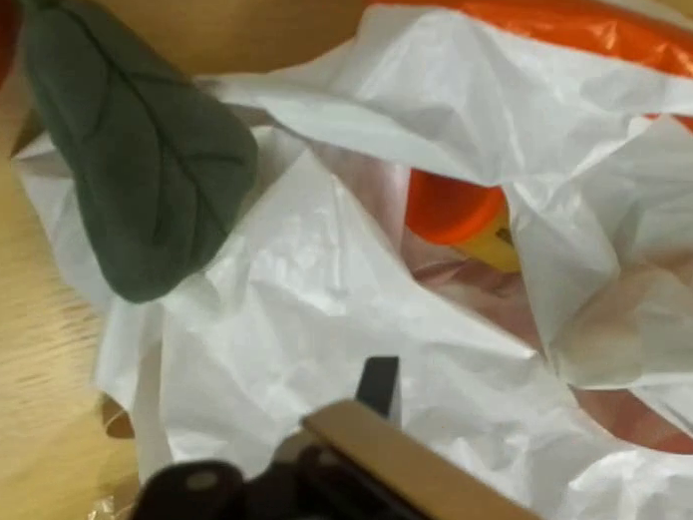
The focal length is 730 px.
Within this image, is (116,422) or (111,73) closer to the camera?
(111,73)

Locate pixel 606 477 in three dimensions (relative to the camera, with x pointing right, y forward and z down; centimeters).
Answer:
(9.6, 25.8, 8.1)

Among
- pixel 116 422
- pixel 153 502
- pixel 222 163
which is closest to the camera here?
pixel 153 502

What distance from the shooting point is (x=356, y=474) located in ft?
0.348

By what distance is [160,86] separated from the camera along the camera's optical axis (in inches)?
8.41

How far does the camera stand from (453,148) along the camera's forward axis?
21.8 cm

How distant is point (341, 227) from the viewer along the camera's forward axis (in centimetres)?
24.1

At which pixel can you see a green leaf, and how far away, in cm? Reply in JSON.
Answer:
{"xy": [139, 152], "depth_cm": 21.1}

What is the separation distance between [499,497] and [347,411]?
0.118ft

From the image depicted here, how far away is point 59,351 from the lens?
313 mm

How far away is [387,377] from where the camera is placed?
0.142 m

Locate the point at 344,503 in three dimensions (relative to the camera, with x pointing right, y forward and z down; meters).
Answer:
(0.000, 0.101, 0.034)

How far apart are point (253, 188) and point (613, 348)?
0.135 metres

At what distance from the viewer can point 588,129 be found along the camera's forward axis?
0.714 ft

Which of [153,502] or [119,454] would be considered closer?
[153,502]

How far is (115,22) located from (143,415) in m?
0.145

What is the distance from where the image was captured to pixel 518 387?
0.833ft

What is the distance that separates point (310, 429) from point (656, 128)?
0.602 feet
